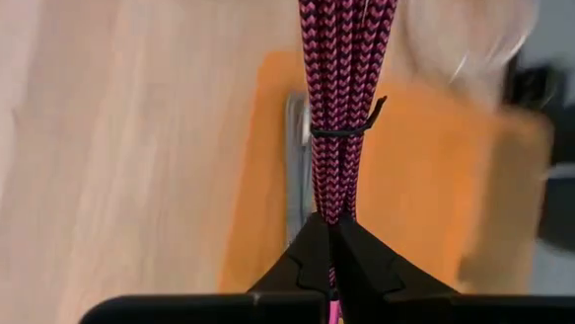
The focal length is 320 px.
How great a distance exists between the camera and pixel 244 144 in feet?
0.881

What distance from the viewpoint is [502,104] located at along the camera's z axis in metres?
0.327

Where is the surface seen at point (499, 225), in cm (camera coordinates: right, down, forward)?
(22.5, 6.8, 32.7)

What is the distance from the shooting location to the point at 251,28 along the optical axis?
0.269 meters

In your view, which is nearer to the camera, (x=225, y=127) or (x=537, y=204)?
(x=225, y=127)

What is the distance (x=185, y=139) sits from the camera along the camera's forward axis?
258 millimetres

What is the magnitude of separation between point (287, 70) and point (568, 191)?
1.112ft

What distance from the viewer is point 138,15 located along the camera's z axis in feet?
0.819

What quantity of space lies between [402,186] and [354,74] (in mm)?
240

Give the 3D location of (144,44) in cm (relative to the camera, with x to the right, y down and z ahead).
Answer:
(-11.0, -9.0, 25.1)

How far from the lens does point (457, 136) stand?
0.316 meters

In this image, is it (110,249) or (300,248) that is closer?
(300,248)

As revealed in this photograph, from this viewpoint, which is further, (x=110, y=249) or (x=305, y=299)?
(x=110, y=249)

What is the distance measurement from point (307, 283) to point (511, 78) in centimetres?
37.0

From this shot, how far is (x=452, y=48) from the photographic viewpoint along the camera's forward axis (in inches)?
12.30

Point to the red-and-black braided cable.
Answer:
(342, 97)

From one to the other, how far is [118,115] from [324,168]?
8.21 inches

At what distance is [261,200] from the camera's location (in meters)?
0.272
